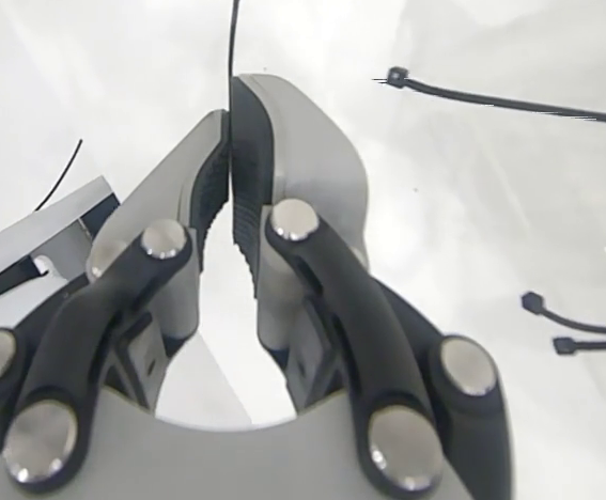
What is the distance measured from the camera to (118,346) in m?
0.07

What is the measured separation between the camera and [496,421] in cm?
7.6

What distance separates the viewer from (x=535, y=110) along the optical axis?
0.480 feet

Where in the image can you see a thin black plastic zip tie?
(235, 16)

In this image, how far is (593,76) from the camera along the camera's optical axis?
0.13 meters

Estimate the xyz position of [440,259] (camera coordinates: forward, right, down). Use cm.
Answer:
(20.2, 5.1, 0.0)

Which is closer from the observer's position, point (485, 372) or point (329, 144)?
point (485, 372)

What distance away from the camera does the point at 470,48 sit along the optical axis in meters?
0.14

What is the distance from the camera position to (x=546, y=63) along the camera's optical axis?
0.14 meters

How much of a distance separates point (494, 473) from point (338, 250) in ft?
0.11

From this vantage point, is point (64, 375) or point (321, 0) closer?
point (64, 375)

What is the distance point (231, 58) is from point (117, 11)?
0.08 meters

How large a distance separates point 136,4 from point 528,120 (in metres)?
0.18

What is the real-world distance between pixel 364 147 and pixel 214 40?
80 mm

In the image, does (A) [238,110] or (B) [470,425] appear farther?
(A) [238,110]

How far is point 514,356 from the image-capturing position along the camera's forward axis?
0.21 metres

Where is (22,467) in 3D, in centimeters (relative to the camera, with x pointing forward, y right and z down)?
(5.9, -3.2, 2.3)

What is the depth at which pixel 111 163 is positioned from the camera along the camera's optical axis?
0.30 metres
